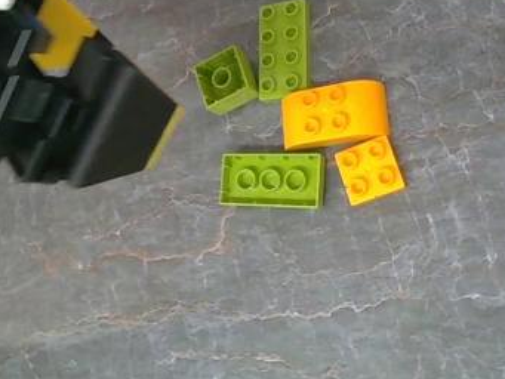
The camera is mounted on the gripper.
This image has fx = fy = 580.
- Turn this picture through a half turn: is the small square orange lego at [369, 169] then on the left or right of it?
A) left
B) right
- A
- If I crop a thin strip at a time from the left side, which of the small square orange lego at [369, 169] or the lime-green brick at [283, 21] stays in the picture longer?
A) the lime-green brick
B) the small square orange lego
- B
